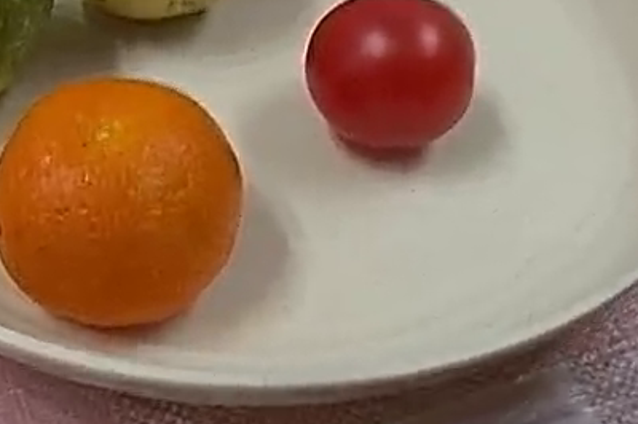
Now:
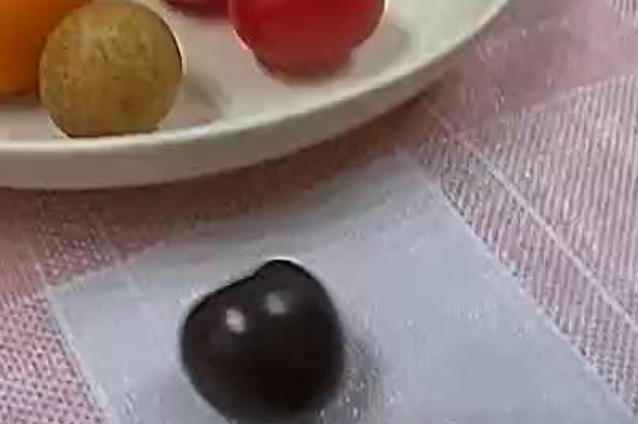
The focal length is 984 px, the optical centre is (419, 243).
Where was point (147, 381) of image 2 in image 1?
out of view
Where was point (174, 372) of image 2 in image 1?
out of view
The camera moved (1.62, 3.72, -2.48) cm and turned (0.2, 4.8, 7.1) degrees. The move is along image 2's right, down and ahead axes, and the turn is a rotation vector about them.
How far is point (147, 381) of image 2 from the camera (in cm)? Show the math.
In image 1: out of view, so can't triangulate
Estimated depth ~ 15.3 cm
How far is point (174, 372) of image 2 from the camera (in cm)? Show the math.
In image 1: out of view, so can't triangulate
Estimated depth ~ 15.5 cm
